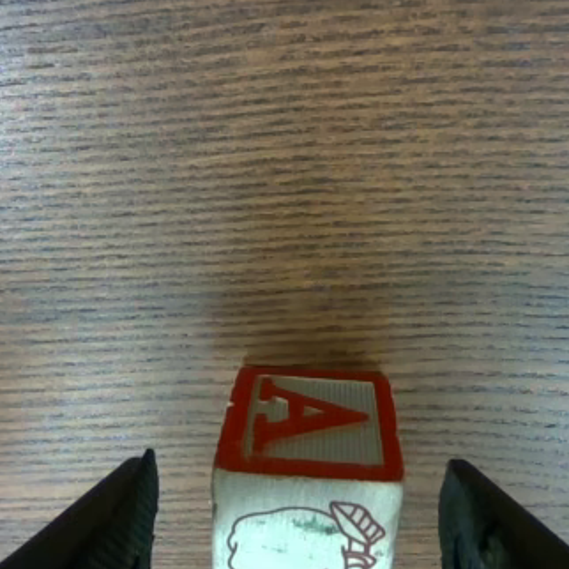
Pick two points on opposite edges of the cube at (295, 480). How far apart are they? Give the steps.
Real size ≈ 2.8 cm
Edge pixels: (212, 480), (402, 480)
Size in the image = 402 - 212 = 190 px
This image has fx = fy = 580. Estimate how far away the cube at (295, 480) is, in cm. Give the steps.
Depth = focal length × real size / size in the image = 580 × 2.8 / 190 = 8.5 cm
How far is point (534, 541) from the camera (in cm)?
6.5
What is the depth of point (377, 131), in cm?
9.5
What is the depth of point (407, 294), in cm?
10.6
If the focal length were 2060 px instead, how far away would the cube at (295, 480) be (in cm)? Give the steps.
Depth = focal length × real size / size in the image = 2060 × 2.8 / 190 = 30.4 cm
